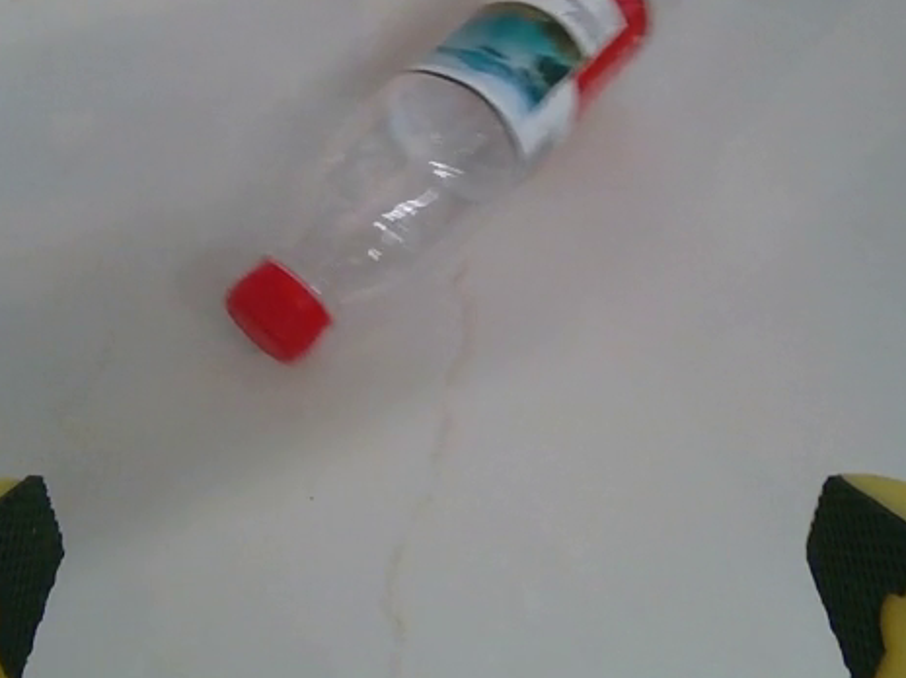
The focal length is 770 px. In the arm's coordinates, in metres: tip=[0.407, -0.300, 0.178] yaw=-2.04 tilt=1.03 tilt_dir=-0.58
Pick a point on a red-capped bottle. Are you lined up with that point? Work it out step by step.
Red-capped bottle: pixel (454, 164)
Going straight down, the gripper lands at: (335, 636)
Offset right in the image: about 0.028 m
Offset up in the image: about 0.134 m
Image right, in the arm's axes = (cos(yaw), sin(yaw)) = (cos(-2.04), sin(-2.04)) = (-0.452, -0.892)
Image up, in the arm's axes = (-sin(yaw), cos(yaw)) = (0.892, -0.452)
Move = offset right * image right + offset up * image up = 0.028 * (-0.452, -0.892) + 0.134 * (0.892, -0.452) = (0.107, -0.086) m
Goal = tip + move = (0.407, -0.300) + (0.107, -0.086) = (0.514, -0.386) m
Length of the move = sqrt(0.107^2 + (-0.086)^2) = 0.137 m
Lined up (within 0.02 m)? 0.137 >= 0.02, so no
